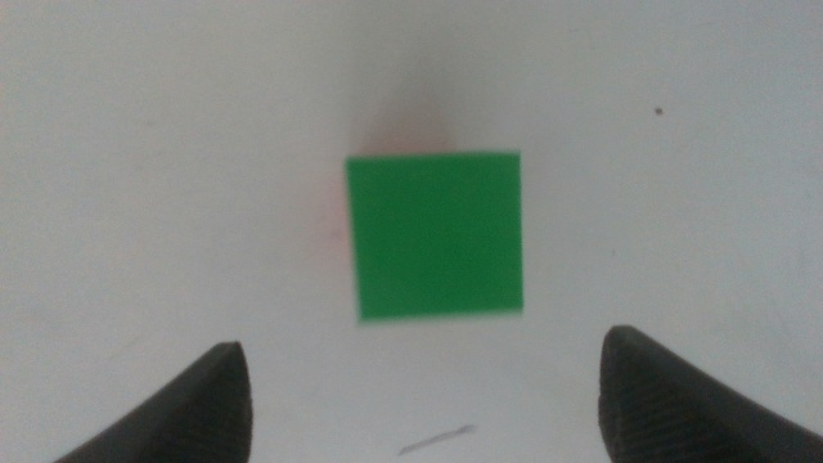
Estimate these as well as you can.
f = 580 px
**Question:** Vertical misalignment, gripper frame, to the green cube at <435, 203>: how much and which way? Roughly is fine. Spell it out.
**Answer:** Up: two centimetres

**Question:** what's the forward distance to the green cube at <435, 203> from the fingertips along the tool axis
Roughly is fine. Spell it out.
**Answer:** Five centimetres

